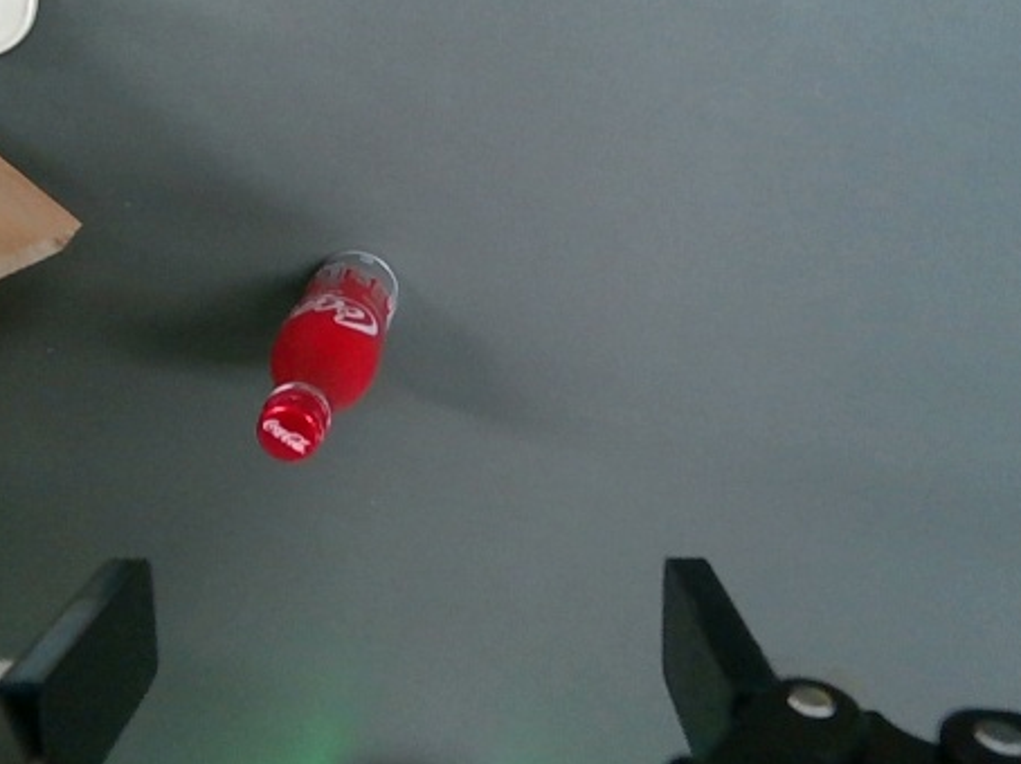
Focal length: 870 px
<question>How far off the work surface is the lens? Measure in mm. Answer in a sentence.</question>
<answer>It's 511 millimeters up.</answer>
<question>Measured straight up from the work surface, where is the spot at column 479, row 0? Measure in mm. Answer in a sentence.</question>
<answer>Its height is 0 millimeters.</answer>
